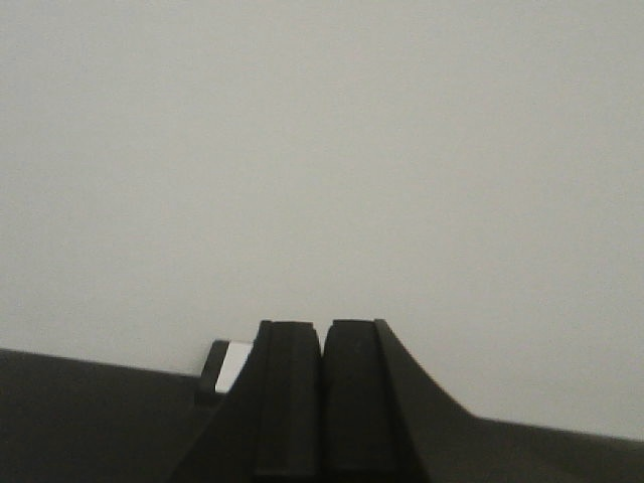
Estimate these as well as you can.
Q1. Can you tell how far the spot at pixel (86, 74) is from the camera (cm)? Number only.
A1. 80.4

Q2. Say the depth of the spot at pixel (447, 451). I need it in cm. Number only.
A2. 7.0

Q3. What distance is there between the spot at pixel (428, 67) and the spot at pixel (258, 131) (cm)? Number only.
A3. 27.9

Q4. How far does the camera sit from the spot at pixel (258, 131) (cm)? Number only.
A4. 79.1

Q5. The spot at pixel (225, 83) from the spot at pixel (330, 449), distance (cm)? Number only.
A5. 76.8

Q6. depth from camera for the spot at pixel (225, 83)
I need it in cm. Number only.
A6. 78.5

Q7. Estimate, in the real 3D scene, the distance from the spot at pixel (447, 451) to the spot at pixel (177, 127). I need it in cm. Number only.
A7. 79.6

